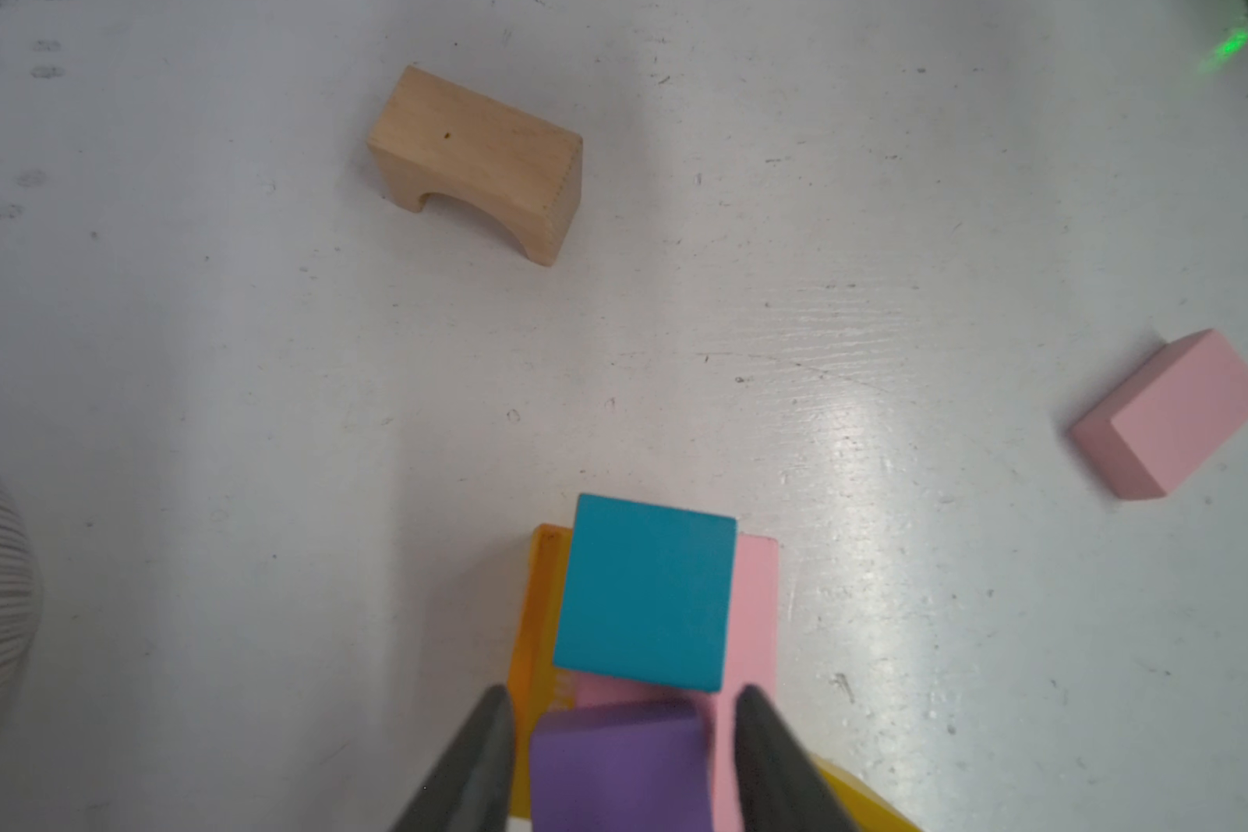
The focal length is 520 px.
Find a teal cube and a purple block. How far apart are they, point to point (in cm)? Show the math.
Teal cube: at (642, 627), depth ≈ 9.2 cm
Purple block: at (616, 760), depth ≈ 8.7 cm
Offset across the image ≈ 1.9 cm
Depth offset = 9.2 - 8.7 = 0.5 cm
Straight-line distance = sqrt(offset across the image^2 + depth offset^2) = sqrt(1.9^2 + 0.5^2) = 2.0 cm
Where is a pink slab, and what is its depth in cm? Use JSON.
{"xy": [1146, 438], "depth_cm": 17.7}
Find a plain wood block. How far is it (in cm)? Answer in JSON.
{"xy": [460, 146], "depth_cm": 16.0}
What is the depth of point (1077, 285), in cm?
20.3
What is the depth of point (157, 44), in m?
0.19
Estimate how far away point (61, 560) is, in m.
0.15
